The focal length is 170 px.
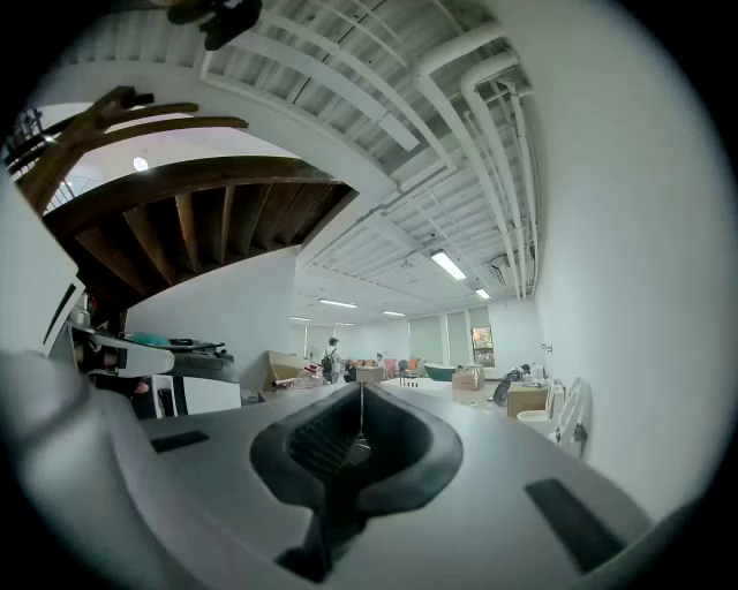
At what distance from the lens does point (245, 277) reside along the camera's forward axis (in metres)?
1.72

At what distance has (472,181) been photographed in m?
1.36

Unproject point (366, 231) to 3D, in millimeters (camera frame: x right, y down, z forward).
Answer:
(22, -887, 2206)

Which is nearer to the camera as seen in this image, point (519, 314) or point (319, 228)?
point (319, 228)

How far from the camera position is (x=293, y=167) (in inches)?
36.26

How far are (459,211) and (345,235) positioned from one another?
1.39 metres

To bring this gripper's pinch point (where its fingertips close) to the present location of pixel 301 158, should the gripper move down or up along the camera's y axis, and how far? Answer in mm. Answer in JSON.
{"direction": "up", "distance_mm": 1019}

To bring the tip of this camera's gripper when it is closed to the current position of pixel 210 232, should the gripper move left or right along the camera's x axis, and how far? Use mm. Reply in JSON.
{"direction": "left", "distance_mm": 1159}

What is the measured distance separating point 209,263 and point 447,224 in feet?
9.18

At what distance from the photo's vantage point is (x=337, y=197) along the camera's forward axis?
1.56 meters

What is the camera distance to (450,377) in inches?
196.73

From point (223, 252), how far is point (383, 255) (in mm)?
2232

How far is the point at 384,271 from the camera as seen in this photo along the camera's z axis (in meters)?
3.44

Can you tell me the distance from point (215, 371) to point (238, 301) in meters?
1.38

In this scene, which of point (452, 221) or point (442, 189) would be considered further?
point (452, 221)

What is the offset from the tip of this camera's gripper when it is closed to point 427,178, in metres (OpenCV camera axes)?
(0.477, -0.953, 0.999)

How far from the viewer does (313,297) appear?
4911mm

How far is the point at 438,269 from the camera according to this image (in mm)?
2905

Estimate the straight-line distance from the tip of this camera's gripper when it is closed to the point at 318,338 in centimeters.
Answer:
734.4

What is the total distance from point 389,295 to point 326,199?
11.834 ft

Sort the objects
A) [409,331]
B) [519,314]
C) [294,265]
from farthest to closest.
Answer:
1. [409,331]
2. [519,314]
3. [294,265]

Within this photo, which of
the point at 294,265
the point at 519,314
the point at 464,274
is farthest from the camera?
the point at 519,314

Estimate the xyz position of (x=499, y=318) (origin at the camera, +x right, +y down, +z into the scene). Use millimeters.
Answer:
(4251, 646, 4623)

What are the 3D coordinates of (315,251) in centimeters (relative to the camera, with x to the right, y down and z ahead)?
(-65.1, -61.6, 221.9)

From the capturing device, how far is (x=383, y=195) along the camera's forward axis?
1.35 metres

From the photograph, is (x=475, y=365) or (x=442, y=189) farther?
(x=475, y=365)

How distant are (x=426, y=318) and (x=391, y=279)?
2.92m
